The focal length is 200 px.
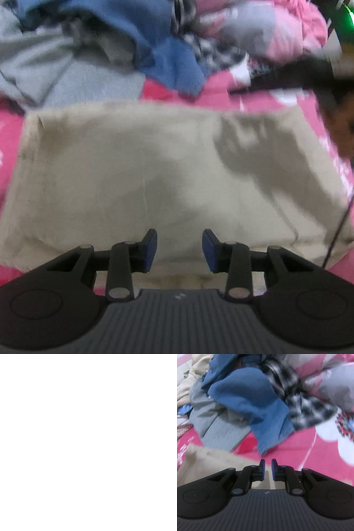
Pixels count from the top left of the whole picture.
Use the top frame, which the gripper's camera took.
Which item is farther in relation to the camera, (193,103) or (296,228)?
(193,103)

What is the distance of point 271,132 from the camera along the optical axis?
0.28 metres

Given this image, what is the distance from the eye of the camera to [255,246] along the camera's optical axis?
0.20 metres

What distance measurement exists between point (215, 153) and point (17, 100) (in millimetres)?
304

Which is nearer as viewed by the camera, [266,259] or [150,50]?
[266,259]

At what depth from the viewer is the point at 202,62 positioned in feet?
1.19

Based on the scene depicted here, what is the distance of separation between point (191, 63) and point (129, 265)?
35.0 cm

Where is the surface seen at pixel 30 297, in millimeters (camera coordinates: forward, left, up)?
(47, 51, -40)

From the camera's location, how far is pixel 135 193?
0.668ft

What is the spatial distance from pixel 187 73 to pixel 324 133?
304 millimetres

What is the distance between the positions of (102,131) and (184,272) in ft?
0.57

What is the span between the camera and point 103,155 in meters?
0.21

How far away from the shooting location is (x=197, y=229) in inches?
7.84

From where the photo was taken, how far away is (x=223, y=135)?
26.2 centimetres

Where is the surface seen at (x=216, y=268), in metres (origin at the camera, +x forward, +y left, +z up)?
(0.092, -0.020, -0.045)

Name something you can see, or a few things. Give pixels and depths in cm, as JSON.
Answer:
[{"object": "folded beige garment", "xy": [151, 174], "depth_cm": 21.3}]

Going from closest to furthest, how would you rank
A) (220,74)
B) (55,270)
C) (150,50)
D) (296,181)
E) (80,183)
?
(55,270)
(80,183)
(296,181)
(150,50)
(220,74)

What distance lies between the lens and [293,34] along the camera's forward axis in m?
0.36
